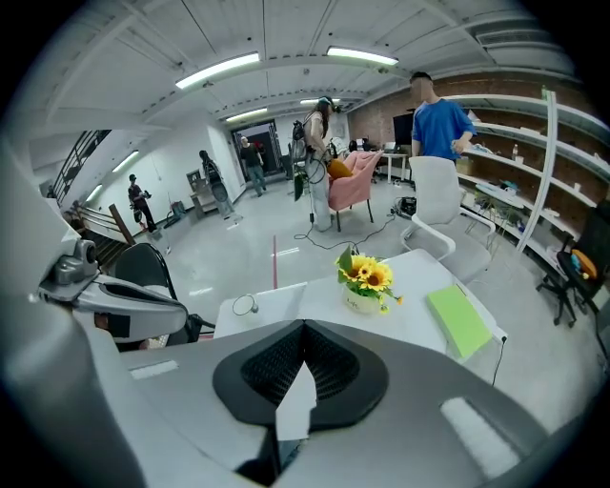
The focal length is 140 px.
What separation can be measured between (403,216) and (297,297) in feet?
6.429

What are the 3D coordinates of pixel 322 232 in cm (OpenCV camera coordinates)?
(21.5, -20.8, 176.2)

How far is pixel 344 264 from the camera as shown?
15.90 inches

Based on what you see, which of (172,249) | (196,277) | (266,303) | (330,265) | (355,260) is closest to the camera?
(355,260)

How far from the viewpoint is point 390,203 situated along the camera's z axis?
219.9 centimetres

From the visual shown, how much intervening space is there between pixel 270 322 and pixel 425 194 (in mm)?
986

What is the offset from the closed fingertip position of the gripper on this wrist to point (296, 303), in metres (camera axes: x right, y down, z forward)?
(-0.024, 0.151, 0.412)

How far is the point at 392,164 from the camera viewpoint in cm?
339.4

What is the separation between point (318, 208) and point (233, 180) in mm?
4115

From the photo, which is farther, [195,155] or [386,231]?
[195,155]

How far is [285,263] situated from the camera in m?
1.405

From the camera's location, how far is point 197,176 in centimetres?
316.6

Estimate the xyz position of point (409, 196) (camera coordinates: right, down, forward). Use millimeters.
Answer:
(2039, -1023, 2379)

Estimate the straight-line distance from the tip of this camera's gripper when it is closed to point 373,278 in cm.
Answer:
33.5

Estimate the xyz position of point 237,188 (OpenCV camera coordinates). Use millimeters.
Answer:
(-2356, -2125, 4561)

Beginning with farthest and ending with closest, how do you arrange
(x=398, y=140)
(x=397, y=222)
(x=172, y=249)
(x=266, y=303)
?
(x=398, y=140) > (x=172, y=249) > (x=397, y=222) > (x=266, y=303)

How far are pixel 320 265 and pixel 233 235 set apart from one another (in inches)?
63.63

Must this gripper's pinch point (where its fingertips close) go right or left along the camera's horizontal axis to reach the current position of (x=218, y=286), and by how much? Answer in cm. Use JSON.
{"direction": "left", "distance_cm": 86.0}

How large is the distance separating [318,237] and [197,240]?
7.508ft

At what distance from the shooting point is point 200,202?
3487 millimetres

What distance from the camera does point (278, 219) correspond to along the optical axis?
91.69 inches

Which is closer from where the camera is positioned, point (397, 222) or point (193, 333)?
point (193, 333)

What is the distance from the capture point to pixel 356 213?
6.738 ft

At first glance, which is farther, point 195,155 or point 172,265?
point 195,155

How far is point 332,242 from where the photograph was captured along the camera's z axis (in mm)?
1550

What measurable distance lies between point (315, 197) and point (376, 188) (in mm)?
2240

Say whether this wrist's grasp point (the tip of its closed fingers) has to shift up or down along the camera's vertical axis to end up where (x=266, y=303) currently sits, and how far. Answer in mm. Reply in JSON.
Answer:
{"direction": "down", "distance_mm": 162}
